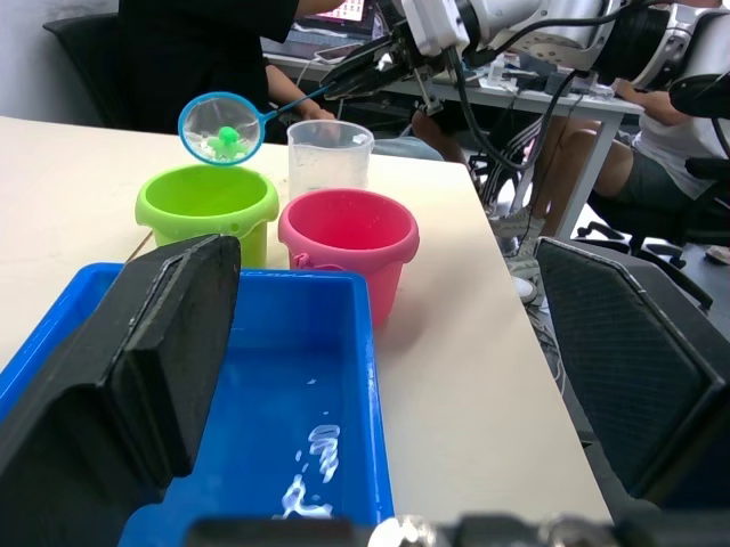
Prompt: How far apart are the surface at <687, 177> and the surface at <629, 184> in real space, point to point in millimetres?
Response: 147

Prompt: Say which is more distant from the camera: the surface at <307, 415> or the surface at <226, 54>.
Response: surface at <226, 54>

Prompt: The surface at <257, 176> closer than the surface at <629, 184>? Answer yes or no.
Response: Yes

